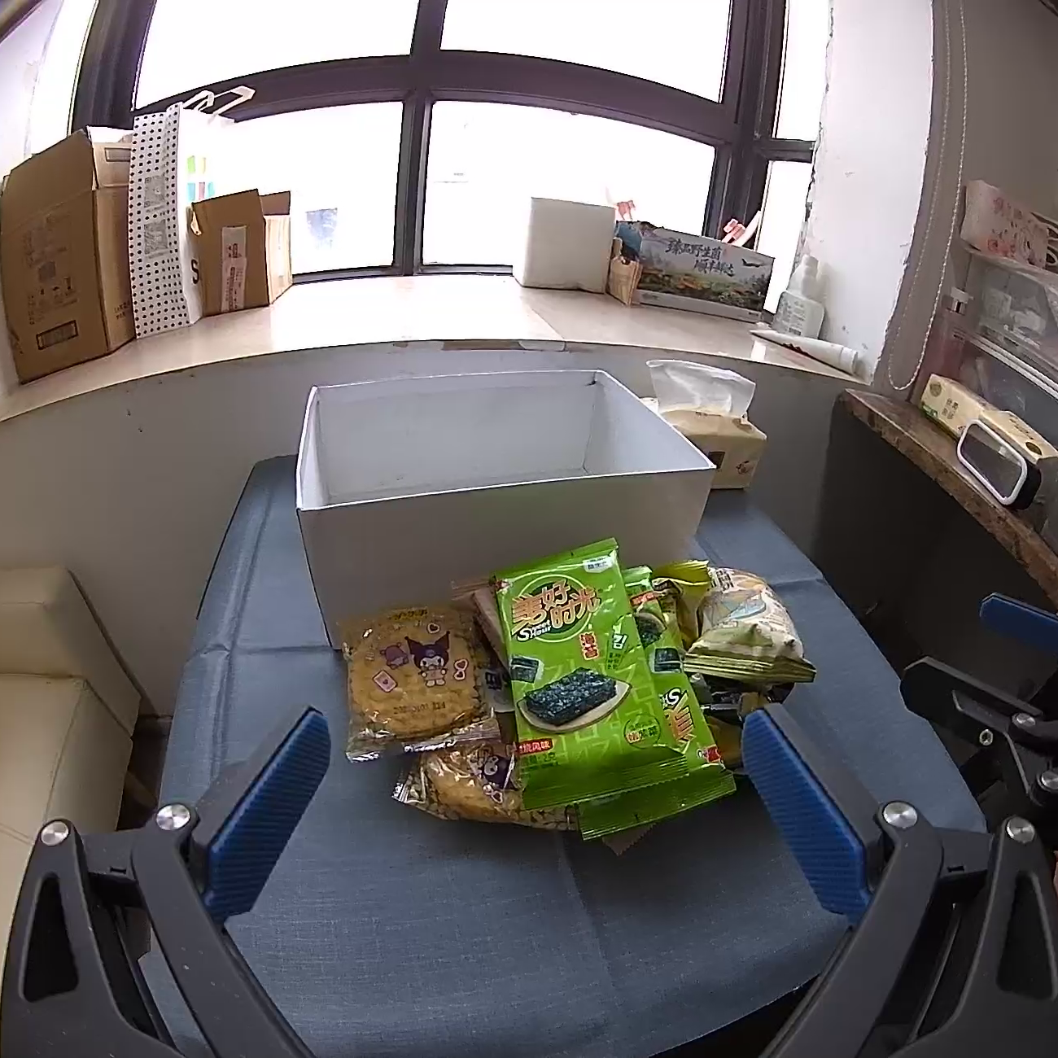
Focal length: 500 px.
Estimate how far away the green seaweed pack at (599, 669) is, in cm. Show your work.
Physical size ~ 6.9 cm
Edges: (513, 691), (646, 658)
Apparent size = sqrt((646 - 513)**2 + (691 - 658)**2) = 137 px
Distance = focal length * physical size / apparent size = 500 * 6.9 / 137 = 25.2 cm
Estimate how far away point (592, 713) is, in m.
0.235
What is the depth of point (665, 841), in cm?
25.0
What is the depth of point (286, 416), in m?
0.505
